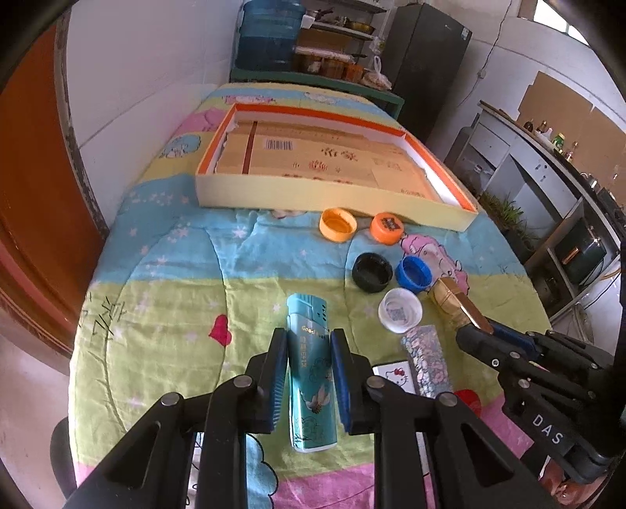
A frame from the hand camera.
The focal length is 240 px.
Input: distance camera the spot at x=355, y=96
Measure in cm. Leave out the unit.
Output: 64.8
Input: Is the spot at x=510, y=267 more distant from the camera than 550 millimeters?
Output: No.
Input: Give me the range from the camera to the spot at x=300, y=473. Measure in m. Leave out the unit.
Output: 0.094
